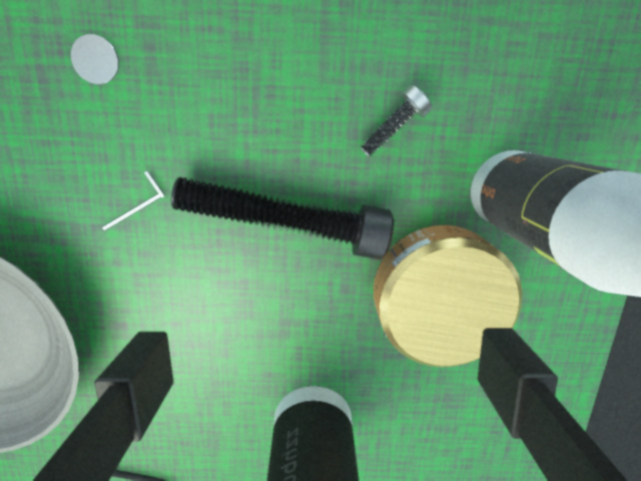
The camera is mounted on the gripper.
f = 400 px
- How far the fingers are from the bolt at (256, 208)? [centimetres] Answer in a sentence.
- It's 13 cm.
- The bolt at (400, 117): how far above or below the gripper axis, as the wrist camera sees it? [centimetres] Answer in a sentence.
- That's 6 cm up, gripper frame.
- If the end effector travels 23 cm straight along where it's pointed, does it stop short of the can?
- no
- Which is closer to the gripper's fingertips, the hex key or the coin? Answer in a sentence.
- My pick is the hex key.
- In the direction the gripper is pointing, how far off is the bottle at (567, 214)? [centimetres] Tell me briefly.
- Approx. 6 cm.
